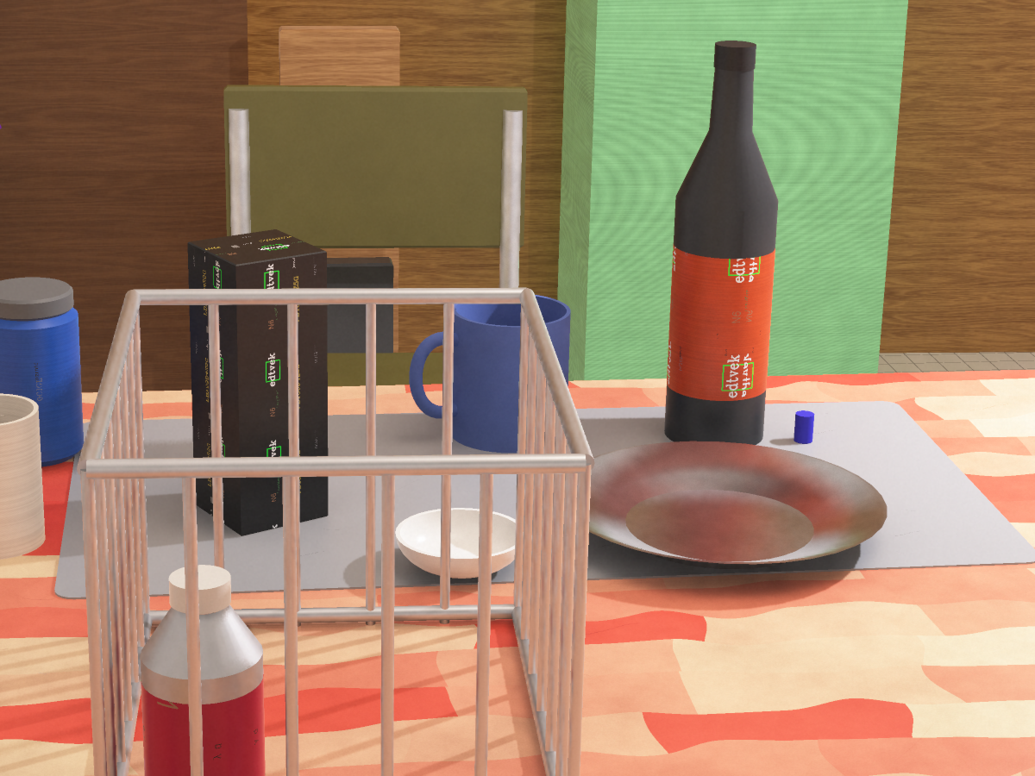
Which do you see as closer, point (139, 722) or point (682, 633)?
point (139, 722)

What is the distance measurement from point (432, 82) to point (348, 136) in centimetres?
144.3

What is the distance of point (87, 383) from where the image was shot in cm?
371.0

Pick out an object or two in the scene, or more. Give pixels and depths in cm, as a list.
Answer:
- mug [20, 478]: 137.6 cm
- bottle [723, 271]: 155.9 cm

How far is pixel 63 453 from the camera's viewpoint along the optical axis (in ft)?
5.05

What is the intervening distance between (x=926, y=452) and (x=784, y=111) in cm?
246.3

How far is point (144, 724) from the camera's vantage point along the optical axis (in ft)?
3.46

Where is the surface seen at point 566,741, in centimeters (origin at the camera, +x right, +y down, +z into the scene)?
(2.5, 18.0, 108.3)

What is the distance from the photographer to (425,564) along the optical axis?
1.35 metres

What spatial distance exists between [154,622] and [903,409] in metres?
0.69

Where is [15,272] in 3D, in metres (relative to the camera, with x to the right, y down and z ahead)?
(-0.855, -0.196, 3.629)

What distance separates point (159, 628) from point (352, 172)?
1.98 meters

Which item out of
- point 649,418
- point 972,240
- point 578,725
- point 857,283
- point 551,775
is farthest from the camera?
point 972,240

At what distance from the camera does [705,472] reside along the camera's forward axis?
5.025 feet

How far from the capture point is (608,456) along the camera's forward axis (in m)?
1.52

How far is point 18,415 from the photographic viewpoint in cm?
141.3

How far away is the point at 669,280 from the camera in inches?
160.54

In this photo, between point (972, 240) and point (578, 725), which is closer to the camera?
point (578, 725)
